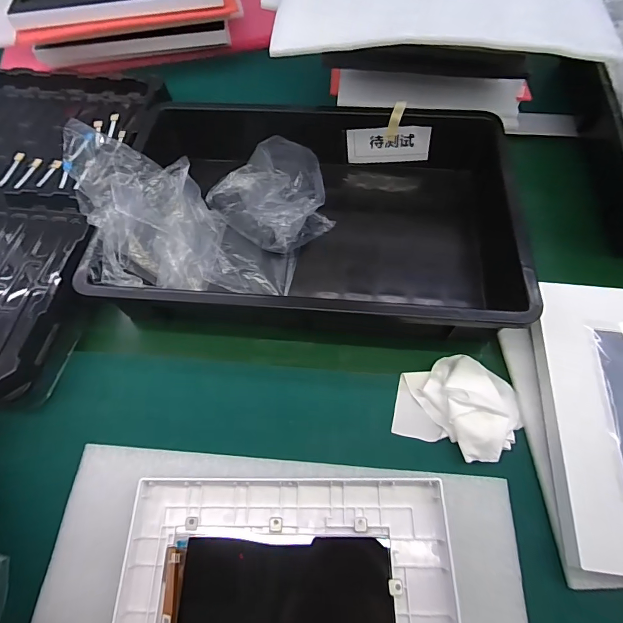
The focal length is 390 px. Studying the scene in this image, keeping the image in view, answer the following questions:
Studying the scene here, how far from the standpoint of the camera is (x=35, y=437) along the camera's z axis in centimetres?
36.1

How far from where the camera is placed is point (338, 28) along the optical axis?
38.1 cm

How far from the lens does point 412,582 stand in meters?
0.301

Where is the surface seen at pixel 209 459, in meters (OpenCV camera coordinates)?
(-0.093, 0.134, 0.351)

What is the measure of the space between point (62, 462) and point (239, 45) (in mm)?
656

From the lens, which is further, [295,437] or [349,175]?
[349,175]

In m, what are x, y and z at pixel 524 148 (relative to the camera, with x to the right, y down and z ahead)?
(0.347, -0.266, 0.634)

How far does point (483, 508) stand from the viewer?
0.329 meters

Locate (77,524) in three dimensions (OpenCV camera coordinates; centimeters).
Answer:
(-19.7, 17.9, 32.7)

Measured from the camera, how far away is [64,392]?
15.19 inches

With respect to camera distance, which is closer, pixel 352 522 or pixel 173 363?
pixel 352 522

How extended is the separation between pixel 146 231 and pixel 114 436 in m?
0.204

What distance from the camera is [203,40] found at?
63.6cm

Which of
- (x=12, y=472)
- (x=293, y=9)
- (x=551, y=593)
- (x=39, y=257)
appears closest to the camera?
(x=551, y=593)

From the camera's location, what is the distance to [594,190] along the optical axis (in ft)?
1.647

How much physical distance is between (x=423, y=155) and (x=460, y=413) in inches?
13.26

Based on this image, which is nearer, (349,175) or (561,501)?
(561,501)

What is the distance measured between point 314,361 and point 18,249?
362 mm

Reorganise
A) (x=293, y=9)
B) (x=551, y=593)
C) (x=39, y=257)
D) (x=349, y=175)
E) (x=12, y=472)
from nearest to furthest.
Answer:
(x=551, y=593) < (x=12, y=472) < (x=293, y=9) < (x=39, y=257) < (x=349, y=175)

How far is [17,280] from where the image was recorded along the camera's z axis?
1.400ft

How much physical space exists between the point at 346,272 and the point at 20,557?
399 mm

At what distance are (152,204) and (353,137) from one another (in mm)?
268

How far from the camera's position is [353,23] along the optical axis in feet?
1.247
